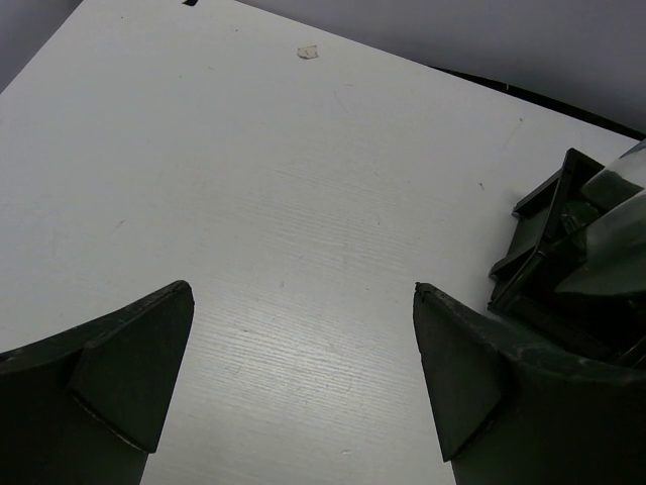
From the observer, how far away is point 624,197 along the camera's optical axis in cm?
33.9

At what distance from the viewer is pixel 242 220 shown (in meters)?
0.377

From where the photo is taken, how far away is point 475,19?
1.632ft

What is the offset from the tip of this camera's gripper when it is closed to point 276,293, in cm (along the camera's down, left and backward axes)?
(2.5, 3.0, -20.3)

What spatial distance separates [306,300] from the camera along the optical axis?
0.355m

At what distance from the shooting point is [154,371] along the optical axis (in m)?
0.114

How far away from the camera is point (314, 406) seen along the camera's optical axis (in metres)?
0.318

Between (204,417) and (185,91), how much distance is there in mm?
333

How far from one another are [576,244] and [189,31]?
18.68 inches

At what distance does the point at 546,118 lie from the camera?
523 mm

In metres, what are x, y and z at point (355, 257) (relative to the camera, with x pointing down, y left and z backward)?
(0.010, -0.039, -0.382)

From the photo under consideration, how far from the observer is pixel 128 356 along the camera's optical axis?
0.324 feet

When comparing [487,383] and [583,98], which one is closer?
[487,383]

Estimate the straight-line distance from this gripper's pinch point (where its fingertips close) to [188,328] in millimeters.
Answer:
44

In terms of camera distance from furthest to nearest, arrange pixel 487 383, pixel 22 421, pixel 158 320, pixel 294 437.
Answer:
pixel 294 437 → pixel 158 320 → pixel 487 383 → pixel 22 421

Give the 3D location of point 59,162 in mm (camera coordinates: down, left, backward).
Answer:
(-79, 241, -369)

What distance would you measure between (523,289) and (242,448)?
10.47 inches

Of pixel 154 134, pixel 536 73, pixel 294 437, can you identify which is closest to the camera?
pixel 294 437

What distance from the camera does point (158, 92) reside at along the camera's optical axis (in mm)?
425

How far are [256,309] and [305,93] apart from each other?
265mm

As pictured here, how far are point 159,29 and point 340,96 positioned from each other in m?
0.228

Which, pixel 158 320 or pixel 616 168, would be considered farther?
pixel 616 168

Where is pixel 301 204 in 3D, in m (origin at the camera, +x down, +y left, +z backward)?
(-0.041, 0.014, -0.397)

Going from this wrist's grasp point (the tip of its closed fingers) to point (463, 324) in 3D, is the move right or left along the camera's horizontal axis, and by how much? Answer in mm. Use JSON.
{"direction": "right", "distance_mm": 43}

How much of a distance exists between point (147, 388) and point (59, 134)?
1.213 ft

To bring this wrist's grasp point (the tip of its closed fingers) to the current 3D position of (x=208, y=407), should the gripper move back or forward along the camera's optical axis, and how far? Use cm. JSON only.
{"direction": "forward", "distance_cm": 15.4}

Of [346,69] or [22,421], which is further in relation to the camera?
[346,69]
